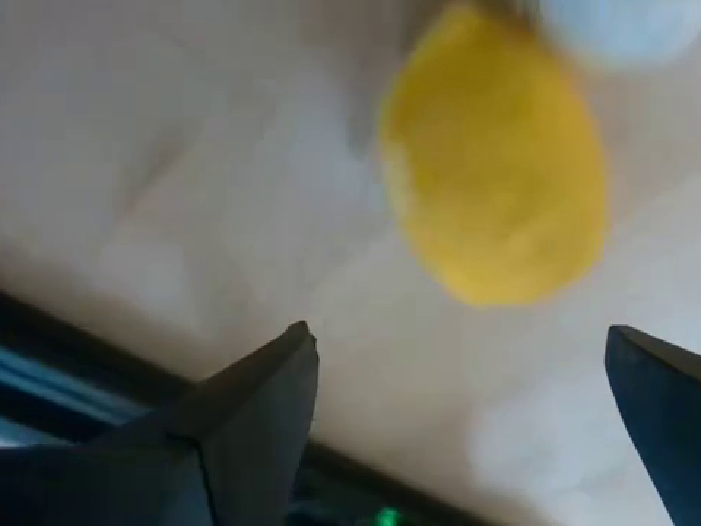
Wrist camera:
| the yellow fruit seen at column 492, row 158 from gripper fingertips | 4.4 centimetres |
